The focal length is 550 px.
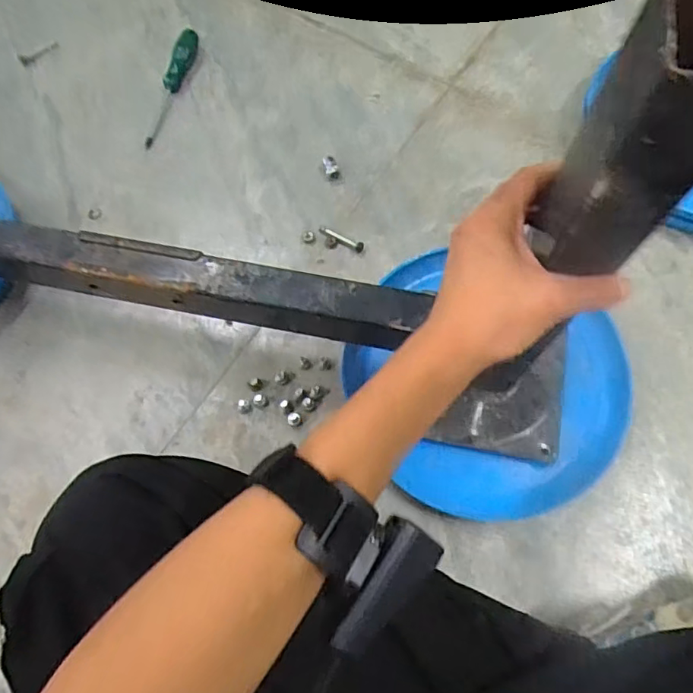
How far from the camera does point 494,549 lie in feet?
1.76

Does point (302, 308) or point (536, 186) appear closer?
point (536, 186)

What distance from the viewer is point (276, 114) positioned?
2.475 ft

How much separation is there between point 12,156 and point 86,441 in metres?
0.42

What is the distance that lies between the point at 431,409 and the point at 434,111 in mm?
590

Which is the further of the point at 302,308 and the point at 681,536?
the point at 681,536

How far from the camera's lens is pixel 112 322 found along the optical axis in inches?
24.72

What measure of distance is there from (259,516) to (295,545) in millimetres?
20

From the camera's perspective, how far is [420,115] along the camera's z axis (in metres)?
0.74

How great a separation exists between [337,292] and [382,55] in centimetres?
47.7

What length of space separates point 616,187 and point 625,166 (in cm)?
1.4

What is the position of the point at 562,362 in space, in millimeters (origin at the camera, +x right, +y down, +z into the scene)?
(228, 16, 579)

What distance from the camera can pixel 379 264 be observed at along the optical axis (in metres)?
0.66

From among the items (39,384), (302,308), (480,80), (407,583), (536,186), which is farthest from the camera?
(480,80)

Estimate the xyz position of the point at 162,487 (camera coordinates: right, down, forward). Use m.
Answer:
(-0.123, 0.094, 0.366)

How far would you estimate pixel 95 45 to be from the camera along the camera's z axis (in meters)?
0.81

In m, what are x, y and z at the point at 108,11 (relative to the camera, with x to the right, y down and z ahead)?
(-0.366, -0.514, 0.841)

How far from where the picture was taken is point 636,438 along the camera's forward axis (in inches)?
22.26

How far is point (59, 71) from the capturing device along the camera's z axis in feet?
2.58

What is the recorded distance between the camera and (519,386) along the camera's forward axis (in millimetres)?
552

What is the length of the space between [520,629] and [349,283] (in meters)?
0.32

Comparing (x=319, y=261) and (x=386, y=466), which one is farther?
(x=319, y=261)

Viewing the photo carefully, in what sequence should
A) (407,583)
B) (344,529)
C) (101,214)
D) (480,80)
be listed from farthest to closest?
(480,80) > (101,214) > (407,583) > (344,529)
